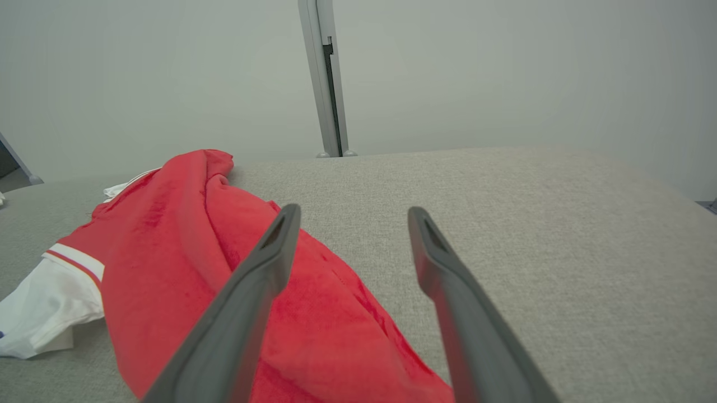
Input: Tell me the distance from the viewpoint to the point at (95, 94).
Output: 65.8 cm
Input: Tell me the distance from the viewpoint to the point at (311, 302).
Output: 16.4 cm
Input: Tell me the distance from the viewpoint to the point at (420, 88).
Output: 59.9 cm
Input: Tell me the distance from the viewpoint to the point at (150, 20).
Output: 55.9 cm
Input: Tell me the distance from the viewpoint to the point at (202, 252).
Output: 20.3 cm
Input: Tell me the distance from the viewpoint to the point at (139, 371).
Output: 15.0 cm
